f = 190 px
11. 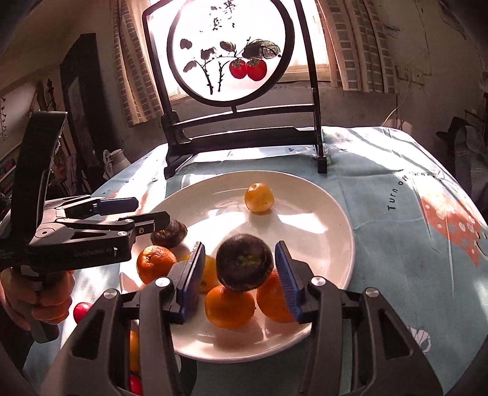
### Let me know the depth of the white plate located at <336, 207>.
191 millimeters.

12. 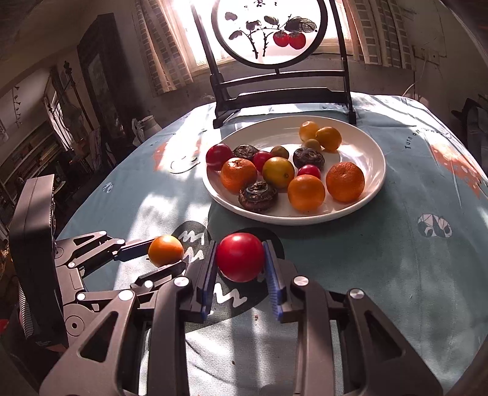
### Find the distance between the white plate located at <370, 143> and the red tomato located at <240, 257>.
251 millimeters.

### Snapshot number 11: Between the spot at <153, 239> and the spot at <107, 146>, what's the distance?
1568 millimeters.

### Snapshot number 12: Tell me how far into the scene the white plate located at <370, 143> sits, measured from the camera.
220 millimeters.

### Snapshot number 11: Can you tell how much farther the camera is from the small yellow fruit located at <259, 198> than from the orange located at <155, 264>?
75 millimeters.

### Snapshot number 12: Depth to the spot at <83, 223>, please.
311 millimeters.

